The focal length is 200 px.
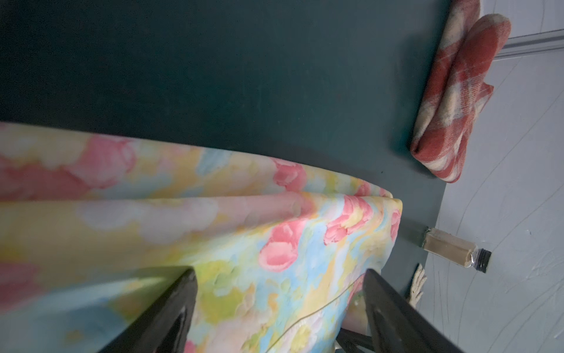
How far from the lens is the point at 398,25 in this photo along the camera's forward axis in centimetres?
20.4

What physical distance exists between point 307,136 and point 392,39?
149mm

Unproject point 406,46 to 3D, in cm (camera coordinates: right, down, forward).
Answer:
(14.3, -13.0, 22.2)

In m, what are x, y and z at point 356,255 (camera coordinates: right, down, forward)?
(0.073, 0.074, 0.185)

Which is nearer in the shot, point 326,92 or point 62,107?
point 62,107

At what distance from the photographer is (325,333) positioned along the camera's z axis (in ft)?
0.578

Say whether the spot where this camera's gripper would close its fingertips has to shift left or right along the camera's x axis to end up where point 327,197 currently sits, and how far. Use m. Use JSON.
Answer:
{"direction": "right", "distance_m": 0.033}

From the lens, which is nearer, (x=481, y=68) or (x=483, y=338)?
(x=481, y=68)

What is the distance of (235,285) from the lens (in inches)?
4.10

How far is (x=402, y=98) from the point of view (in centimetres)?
23.9

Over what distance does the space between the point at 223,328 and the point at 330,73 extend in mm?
169

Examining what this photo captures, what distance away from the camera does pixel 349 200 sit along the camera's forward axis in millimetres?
144

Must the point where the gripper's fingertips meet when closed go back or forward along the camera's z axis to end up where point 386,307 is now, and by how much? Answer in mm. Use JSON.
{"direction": "back", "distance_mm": 19}

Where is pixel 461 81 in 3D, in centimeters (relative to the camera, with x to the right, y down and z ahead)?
(23.1, -10.6, 25.0)

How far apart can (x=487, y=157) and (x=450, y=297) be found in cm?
33.4

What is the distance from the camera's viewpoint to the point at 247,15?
104 millimetres

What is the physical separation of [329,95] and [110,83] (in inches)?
5.31

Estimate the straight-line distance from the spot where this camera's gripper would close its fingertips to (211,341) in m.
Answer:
0.044

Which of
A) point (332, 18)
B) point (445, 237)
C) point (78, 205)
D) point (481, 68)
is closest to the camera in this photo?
point (78, 205)

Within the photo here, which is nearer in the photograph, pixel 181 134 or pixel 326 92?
pixel 181 134

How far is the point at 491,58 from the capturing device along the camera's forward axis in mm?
242

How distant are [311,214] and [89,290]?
0.333 ft

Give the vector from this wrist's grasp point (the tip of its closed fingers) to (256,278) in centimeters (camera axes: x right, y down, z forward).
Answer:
(-1.2, 0.6, 1.8)

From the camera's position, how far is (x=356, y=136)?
0.626 ft

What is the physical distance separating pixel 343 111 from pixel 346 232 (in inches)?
3.73

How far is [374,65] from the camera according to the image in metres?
0.189

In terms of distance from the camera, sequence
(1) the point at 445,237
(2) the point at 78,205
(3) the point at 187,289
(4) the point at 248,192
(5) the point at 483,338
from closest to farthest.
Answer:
(2) the point at 78,205 < (3) the point at 187,289 < (4) the point at 248,192 < (1) the point at 445,237 < (5) the point at 483,338
